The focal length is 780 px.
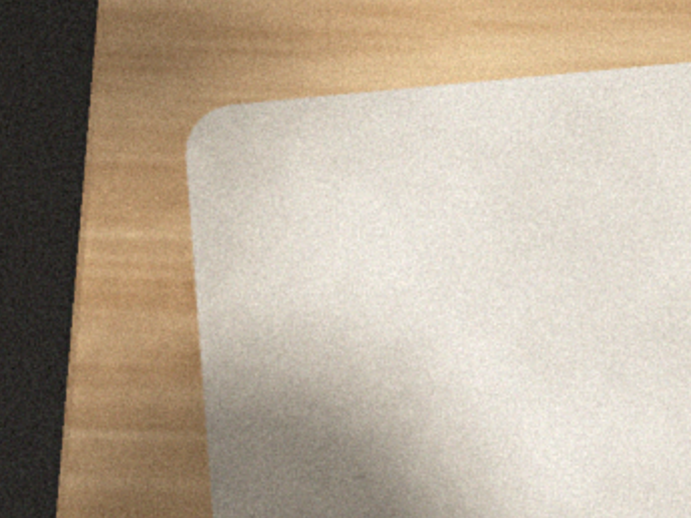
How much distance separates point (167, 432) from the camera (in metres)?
0.154

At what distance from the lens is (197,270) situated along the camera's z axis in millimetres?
159

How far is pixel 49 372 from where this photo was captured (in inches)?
37.24

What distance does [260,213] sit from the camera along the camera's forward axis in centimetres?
16.1

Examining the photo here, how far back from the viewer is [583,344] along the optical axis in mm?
160

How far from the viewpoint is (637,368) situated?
6.29 inches

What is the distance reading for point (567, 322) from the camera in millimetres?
161
